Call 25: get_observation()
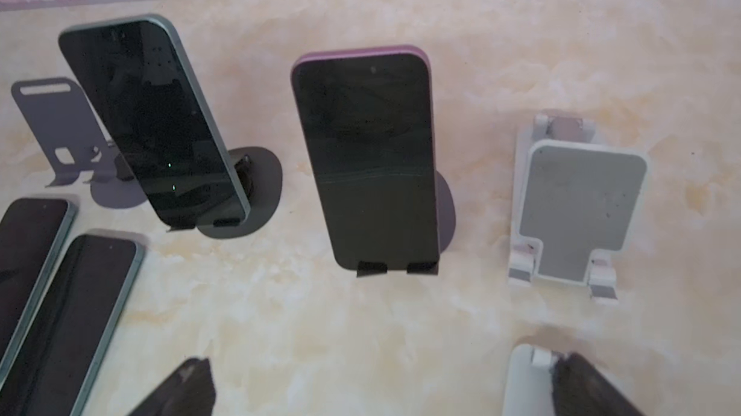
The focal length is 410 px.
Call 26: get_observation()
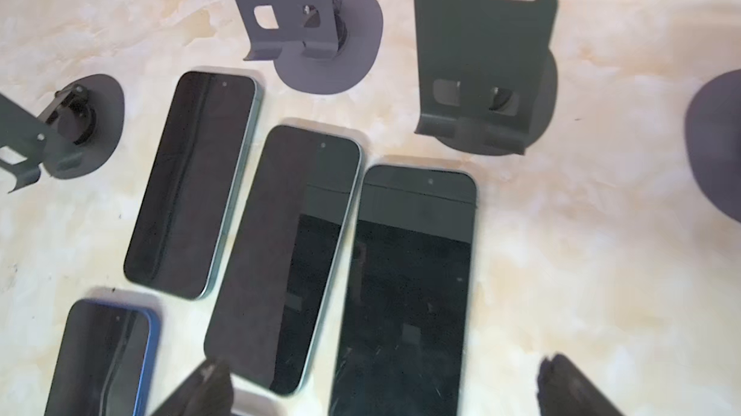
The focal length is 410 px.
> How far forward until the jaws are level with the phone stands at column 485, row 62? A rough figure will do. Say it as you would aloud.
Twelve centimetres.
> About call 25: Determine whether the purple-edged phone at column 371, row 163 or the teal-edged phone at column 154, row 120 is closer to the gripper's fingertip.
The purple-edged phone.
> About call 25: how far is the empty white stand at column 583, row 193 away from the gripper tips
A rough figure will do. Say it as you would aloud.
Nineteen centimetres.
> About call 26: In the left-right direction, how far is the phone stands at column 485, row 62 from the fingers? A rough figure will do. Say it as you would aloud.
Right five centimetres.
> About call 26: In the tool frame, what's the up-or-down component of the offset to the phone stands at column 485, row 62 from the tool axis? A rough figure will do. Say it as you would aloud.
Up four centimetres.
